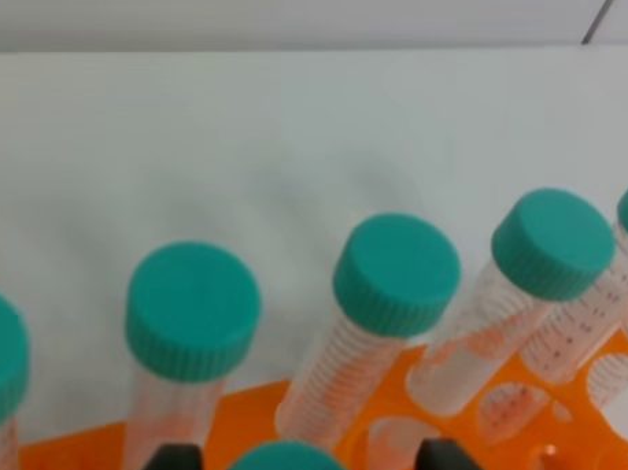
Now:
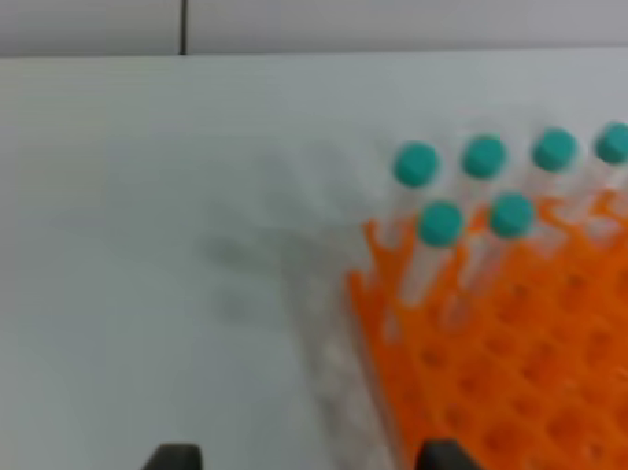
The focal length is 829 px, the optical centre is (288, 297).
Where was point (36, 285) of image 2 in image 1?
out of view
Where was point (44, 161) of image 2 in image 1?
out of view
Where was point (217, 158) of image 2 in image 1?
out of view
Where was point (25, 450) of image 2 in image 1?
out of view
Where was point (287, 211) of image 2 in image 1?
out of view
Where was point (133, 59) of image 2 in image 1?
out of view
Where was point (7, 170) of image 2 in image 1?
out of view
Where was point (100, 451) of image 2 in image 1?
out of view
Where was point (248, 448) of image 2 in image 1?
out of view
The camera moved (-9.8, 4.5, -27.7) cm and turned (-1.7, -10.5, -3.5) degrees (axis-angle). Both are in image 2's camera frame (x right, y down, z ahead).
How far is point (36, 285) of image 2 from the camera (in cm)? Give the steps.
Match in image 1: out of view, so can't triangulate
Depth ≈ 44.6 cm
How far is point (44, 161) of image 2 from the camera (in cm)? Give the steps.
Match in image 1: out of view, so can't triangulate
Depth ≈ 49.2 cm
